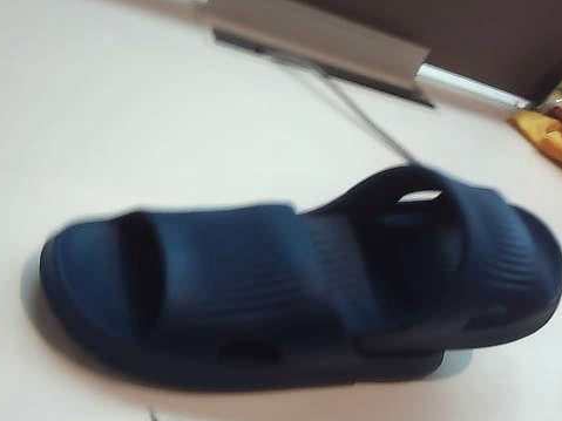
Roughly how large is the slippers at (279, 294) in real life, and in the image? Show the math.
True size: about 31.3 cm
Edge pixels: (66, 331), (559, 246)
Size in pixels = sqrt((559 - 66)^2 + (331 - 246)^2) = 500 px
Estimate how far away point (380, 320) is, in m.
0.316
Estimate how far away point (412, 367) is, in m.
0.349
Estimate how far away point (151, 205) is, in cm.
39.6
